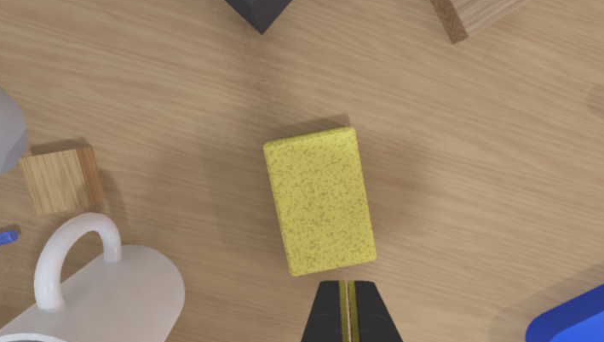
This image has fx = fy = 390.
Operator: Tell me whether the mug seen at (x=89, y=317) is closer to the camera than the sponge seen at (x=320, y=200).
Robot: Yes.
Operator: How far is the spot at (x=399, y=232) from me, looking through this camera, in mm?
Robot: 277 millimetres.
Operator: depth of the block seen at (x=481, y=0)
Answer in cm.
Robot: 23.0 centimetres.
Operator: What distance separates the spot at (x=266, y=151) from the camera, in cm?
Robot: 23.9 centimetres.
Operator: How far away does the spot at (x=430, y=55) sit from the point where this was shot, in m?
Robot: 0.259 metres.
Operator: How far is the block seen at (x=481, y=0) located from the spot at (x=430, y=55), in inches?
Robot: 1.7 inches.
